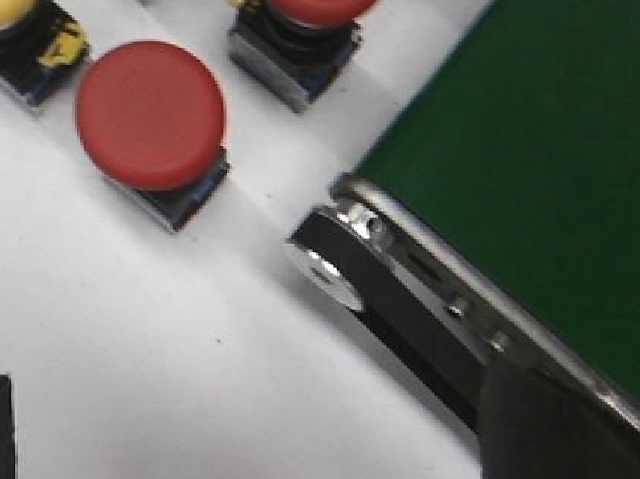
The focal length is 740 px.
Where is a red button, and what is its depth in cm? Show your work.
Pixel: (151, 118)
Edge pixels: (77, 115), (225, 115)
Size in pixels = 225 - 77 = 148 px
True size ≈ 3.7 cm
Depth = focal length * true size / size in pixels = 740 * 3.7 / 148 = 18.5 cm
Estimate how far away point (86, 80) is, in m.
0.187
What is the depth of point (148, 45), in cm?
18.9
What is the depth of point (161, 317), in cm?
25.3
